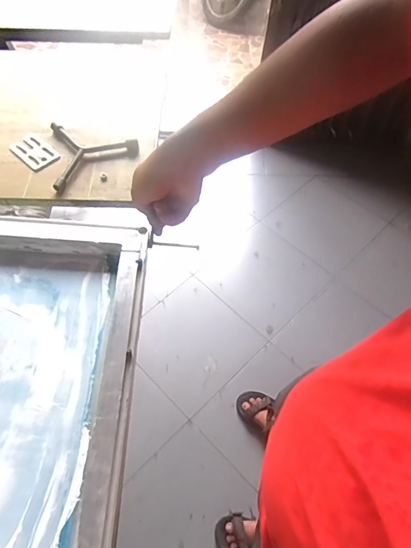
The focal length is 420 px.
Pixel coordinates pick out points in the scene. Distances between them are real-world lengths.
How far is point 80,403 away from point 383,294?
1434 mm

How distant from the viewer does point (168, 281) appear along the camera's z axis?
164.8 centimetres

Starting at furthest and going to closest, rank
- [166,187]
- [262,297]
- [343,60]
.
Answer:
[262,297] → [166,187] → [343,60]

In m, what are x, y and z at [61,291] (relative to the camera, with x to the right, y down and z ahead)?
(-0.193, 0.024, 0.553)

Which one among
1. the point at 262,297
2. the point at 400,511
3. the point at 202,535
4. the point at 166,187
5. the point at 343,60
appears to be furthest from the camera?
the point at 262,297

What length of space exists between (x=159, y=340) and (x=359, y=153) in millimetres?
1198

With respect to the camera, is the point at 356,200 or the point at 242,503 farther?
the point at 356,200

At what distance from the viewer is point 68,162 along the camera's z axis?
0.68 meters

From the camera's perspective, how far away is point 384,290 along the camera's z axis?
1645 millimetres

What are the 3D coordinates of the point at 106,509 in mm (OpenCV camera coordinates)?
(-98, 232, 404)

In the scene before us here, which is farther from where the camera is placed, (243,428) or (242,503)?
(243,428)

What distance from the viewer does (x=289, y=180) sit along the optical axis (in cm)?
177.0

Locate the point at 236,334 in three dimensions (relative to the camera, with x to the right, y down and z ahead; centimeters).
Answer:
(11.4, 22.3, 153.8)

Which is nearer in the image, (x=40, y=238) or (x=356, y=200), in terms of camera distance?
(x=40, y=238)

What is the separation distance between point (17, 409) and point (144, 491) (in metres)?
0.89

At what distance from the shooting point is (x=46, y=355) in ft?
1.65

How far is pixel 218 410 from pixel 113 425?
38.87 inches

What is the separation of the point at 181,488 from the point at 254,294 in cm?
73.3

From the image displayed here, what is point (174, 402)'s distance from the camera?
4.529ft

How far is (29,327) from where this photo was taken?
0.52 meters

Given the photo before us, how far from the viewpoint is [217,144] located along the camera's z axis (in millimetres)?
446

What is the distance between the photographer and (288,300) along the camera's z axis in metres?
1.61

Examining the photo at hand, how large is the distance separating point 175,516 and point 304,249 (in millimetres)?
1061
